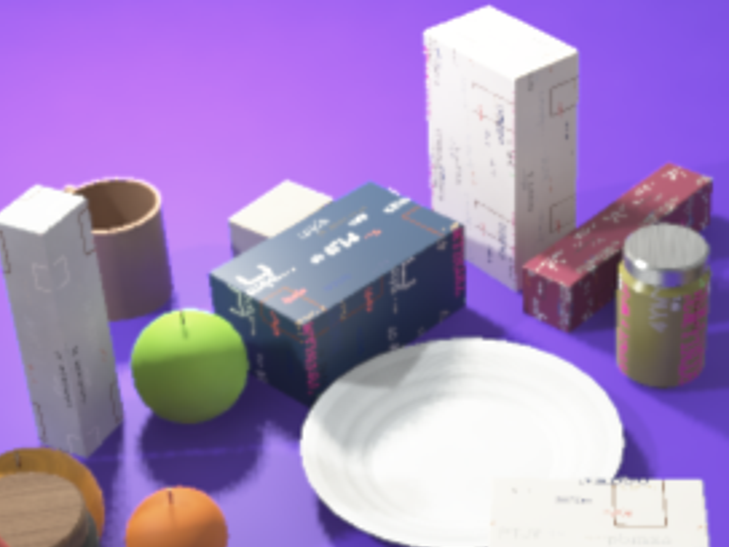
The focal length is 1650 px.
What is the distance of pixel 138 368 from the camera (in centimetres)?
108.3

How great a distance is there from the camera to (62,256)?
101.4cm

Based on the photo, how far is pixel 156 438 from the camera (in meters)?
1.102

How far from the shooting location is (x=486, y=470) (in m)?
1.050

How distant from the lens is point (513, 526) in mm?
779

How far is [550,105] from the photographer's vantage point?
114.9cm

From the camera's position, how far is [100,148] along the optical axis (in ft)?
4.664

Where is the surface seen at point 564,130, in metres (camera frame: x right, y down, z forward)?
(0.142, -0.102, 1.169)

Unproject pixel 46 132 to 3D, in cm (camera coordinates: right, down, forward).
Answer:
(-27.3, -12.2, 144.9)

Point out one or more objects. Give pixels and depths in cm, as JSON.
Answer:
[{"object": "jar", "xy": [663, 307], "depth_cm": 106.7}, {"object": "box", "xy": [341, 288], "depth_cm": 110.8}]

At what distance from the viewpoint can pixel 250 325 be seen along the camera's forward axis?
1123 millimetres
